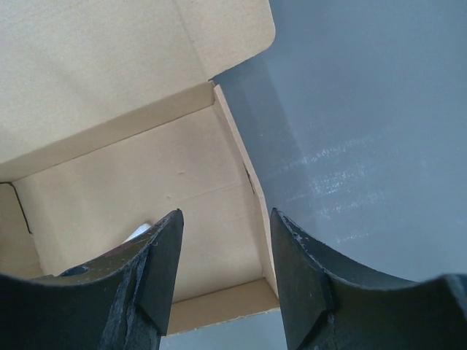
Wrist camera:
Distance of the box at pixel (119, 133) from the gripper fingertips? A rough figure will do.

16 cm

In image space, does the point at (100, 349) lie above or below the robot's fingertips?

below

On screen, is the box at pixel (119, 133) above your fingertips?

yes

